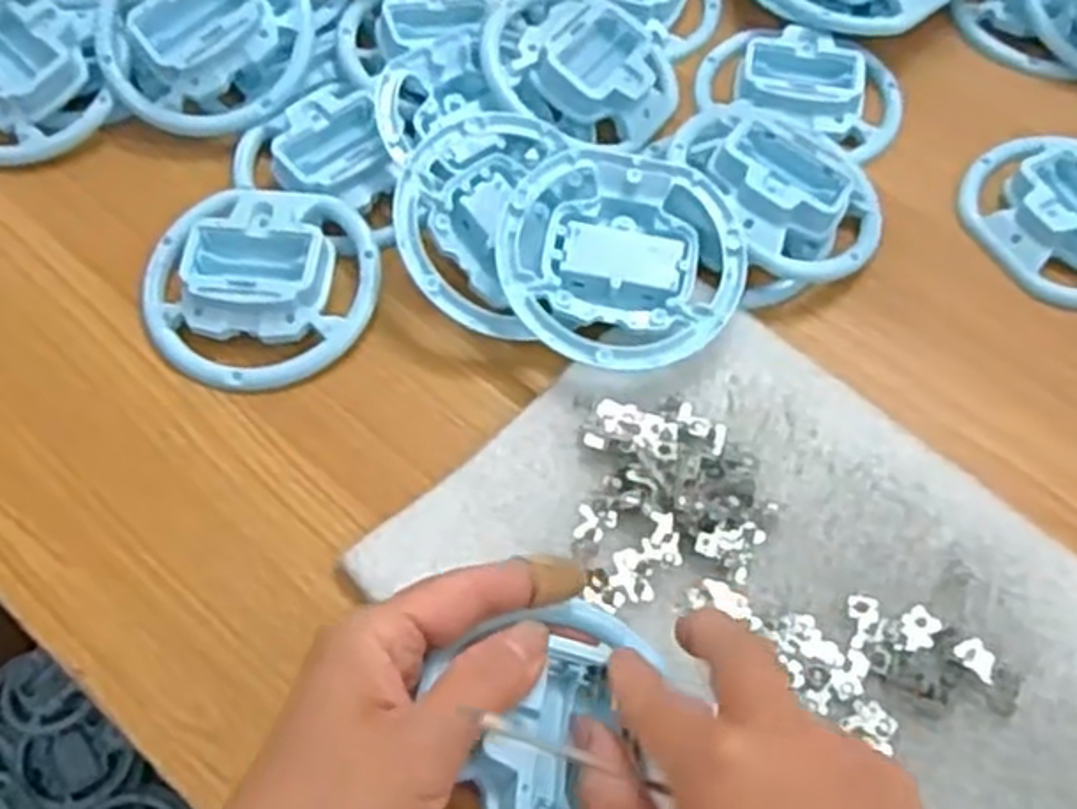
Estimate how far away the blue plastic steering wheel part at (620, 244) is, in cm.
48.3
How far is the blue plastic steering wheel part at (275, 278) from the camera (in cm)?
49.4
